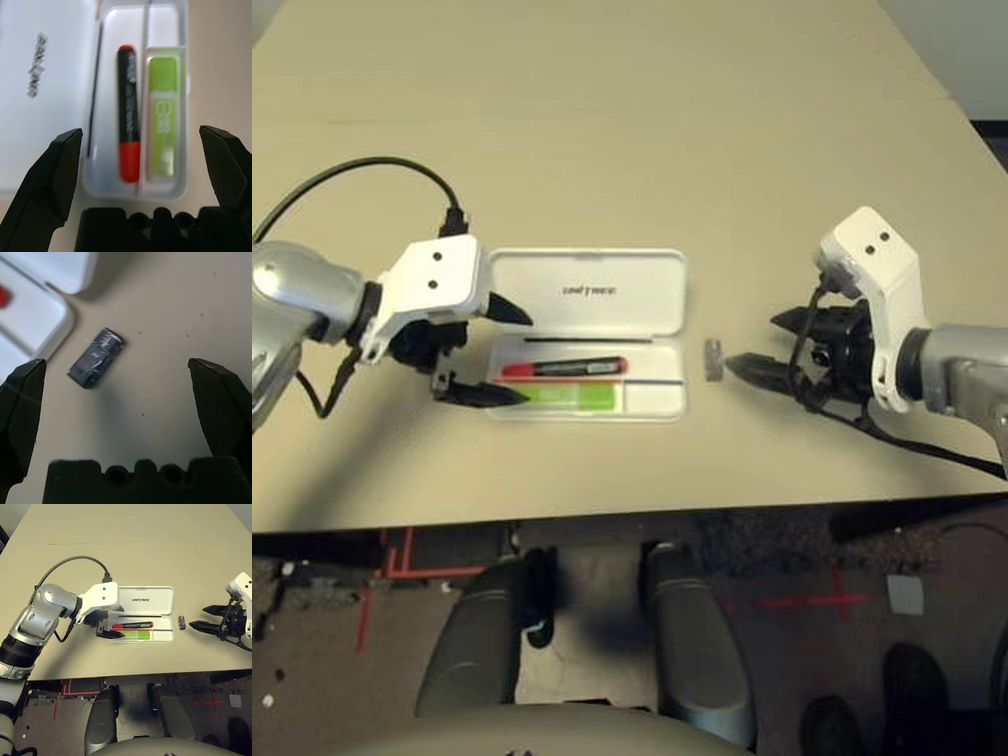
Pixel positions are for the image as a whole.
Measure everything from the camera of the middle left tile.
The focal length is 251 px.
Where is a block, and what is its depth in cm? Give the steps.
Position in the image: (95, 357)
Edge pixels: (77, 383), (118, 334)
Size in pixels = √((118 - 77)² + (383 - 334)²) = 64 px
Actual size ≈ 4.3 cm
Distance from the camera = focal length · actual size / size in pixels = 251 · 4.3 / 64 = 16.9 cm
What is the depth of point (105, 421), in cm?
16.8
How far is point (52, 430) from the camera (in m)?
0.17
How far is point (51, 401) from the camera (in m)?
0.18
